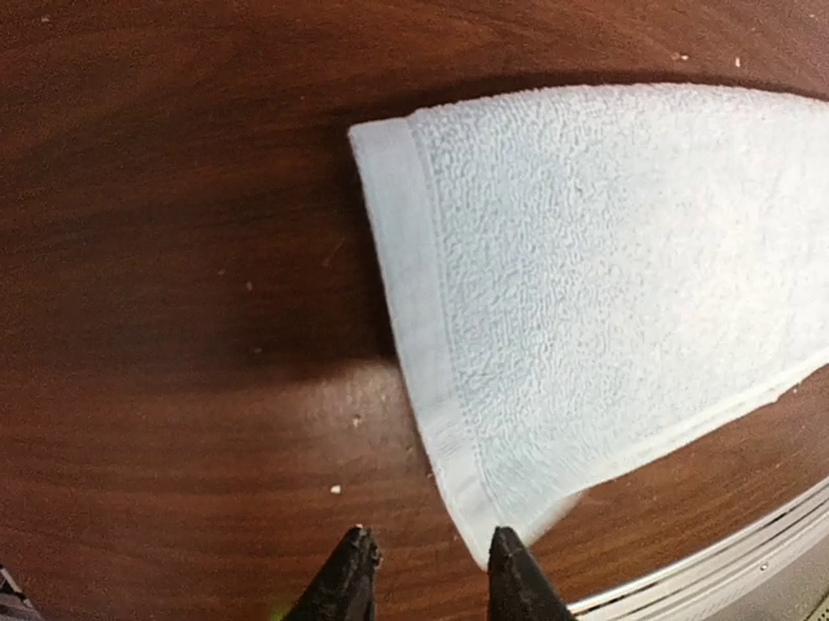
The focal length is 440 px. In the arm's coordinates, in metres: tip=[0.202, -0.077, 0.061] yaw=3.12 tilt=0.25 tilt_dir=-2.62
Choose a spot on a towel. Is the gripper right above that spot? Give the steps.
Towel: at (602, 252)
Going straight down, the gripper lands at: (394, 429)
Offset right in the picture ~ 0.073 m
Offset up in the picture ~ 0.061 m
Picture right, in the arm's axes = (cos(yaw), sin(yaw)) = (cos(3.12), sin(3.12)) = (-1.000, 0.022)
Picture up, in the arm's axes = (-sin(yaw), cos(yaw)) = (-0.022, -1.000)
Move = offset right * picture right + offset up * picture up = 0.073 * (-1.000, 0.022) + 0.061 * (-0.022, -1.000) = (-0.074, -0.059) m
Goal = tip + move = (0.202, -0.077) + (-0.074, -0.059) = (0.128, -0.136) m
Length of the move = sqrt((-0.074)**2 + (-0.059)**2) = 0.095 m
Lined up (within 0.02 m)? 0.095 >= 0.02, so no
